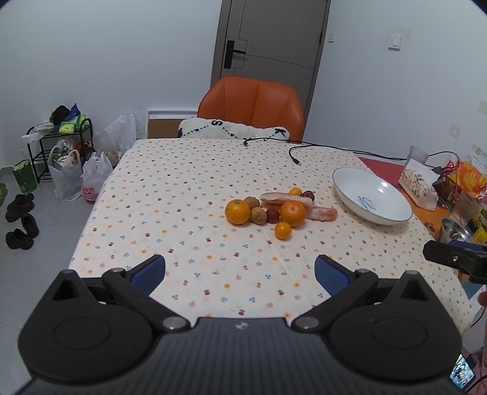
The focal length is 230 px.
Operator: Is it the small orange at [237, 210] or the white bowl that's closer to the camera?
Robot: the small orange
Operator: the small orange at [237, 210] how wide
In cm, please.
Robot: 3.9cm
